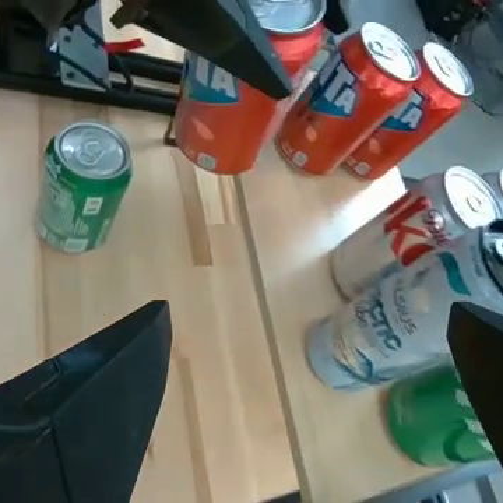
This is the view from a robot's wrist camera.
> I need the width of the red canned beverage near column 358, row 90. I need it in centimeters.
Just about 5.9 centimeters.
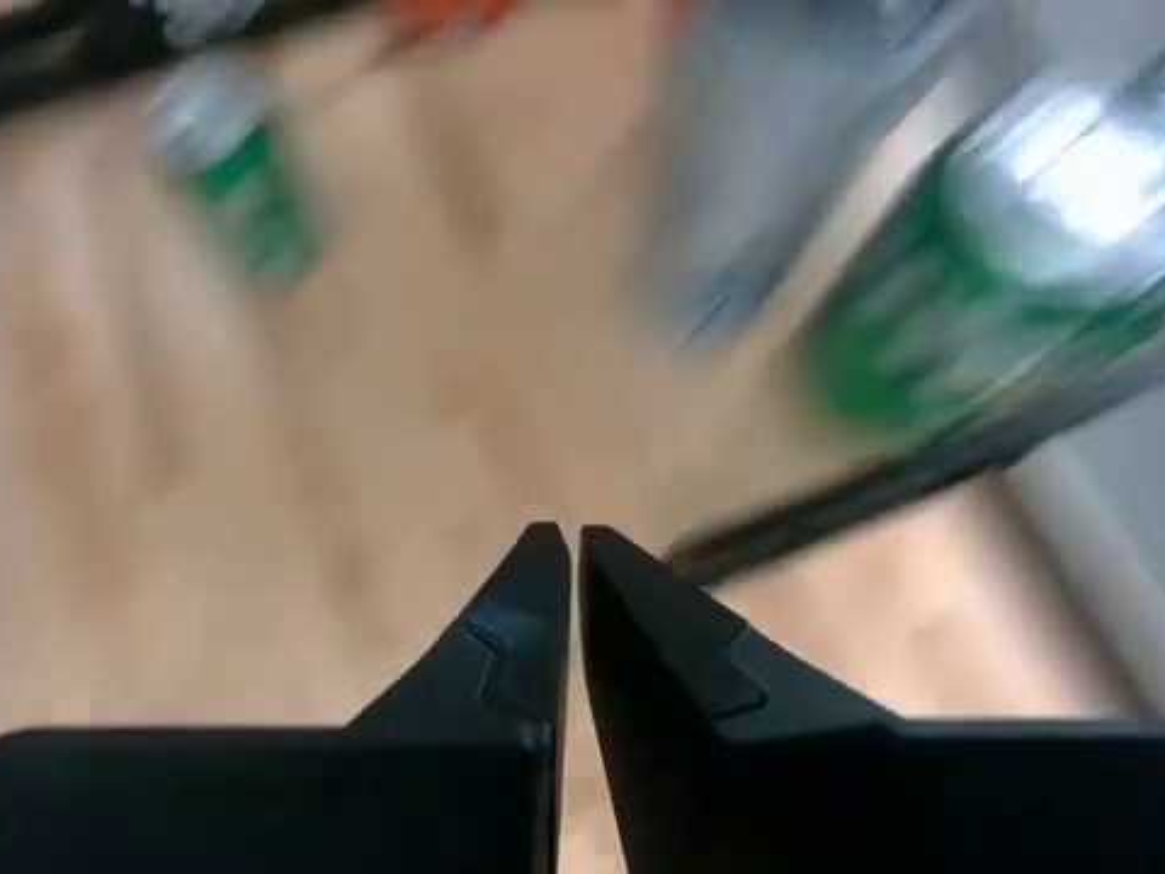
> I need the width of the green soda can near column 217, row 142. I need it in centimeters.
Just about 4.8 centimeters.
